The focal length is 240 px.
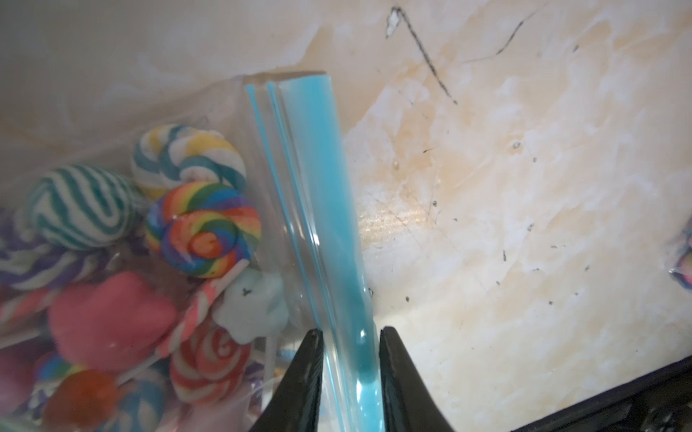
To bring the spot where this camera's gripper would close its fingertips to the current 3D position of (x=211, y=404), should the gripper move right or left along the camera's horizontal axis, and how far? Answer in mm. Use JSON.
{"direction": "left", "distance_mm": 42}

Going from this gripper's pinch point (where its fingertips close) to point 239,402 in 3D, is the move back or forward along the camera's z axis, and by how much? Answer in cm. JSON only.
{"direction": "back", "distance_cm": 1.7}

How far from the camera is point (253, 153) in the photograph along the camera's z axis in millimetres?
72

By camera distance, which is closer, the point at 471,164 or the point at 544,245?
the point at 471,164

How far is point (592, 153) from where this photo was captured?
4.15 inches

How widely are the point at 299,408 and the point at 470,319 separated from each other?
0.096 metres

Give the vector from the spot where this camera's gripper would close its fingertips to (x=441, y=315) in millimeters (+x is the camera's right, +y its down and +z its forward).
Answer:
(45, -2, 21)

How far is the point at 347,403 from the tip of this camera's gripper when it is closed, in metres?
0.034

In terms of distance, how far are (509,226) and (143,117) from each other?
0.138 m

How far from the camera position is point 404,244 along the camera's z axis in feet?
0.323

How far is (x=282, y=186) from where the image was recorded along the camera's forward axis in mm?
76

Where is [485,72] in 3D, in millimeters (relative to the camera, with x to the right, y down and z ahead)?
(47, -44, 83)

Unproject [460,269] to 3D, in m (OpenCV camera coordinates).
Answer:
(0.051, 0.025, 0.110)

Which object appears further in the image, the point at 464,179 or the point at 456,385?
the point at 456,385

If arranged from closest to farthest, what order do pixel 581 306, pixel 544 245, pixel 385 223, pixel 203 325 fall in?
pixel 203 325 → pixel 385 223 → pixel 544 245 → pixel 581 306

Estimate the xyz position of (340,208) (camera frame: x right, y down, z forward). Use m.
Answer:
(-0.002, 0.000, 0.083)

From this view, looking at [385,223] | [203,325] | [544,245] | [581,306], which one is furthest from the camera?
[581,306]

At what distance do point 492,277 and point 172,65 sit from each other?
143 mm

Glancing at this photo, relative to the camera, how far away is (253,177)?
7.4cm

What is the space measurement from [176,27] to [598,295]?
0.224m

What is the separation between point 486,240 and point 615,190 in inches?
2.79

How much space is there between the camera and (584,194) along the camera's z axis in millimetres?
112

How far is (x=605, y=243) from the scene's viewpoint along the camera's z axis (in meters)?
0.127

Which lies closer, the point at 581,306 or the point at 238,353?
the point at 238,353

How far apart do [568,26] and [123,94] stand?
141 millimetres

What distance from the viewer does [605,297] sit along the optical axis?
0.143 metres

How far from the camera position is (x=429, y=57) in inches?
3.03
